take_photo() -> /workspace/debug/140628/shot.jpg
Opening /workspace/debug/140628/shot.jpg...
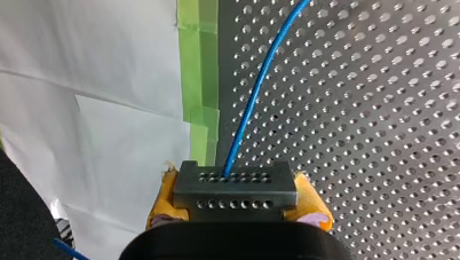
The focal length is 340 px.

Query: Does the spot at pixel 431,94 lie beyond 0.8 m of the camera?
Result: No
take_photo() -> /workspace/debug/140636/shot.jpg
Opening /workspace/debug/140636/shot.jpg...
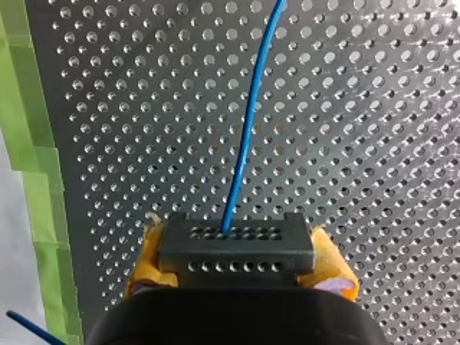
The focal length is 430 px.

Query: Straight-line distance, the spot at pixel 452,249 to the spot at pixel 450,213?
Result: 0.040 m
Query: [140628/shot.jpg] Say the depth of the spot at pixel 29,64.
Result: 0.533 m
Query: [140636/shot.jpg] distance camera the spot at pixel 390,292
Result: 0.439 m
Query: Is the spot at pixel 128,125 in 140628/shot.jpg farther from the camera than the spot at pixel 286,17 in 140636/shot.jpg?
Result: Yes
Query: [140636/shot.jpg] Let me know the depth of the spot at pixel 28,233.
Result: 0.460 m
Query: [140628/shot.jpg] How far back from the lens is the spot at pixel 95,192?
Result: 0.611 m
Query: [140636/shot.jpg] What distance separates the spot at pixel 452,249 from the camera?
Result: 0.414 m
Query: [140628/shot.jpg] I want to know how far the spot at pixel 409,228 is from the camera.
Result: 0.418 m
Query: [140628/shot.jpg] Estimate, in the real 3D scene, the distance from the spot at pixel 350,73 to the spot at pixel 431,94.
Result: 0.082 m
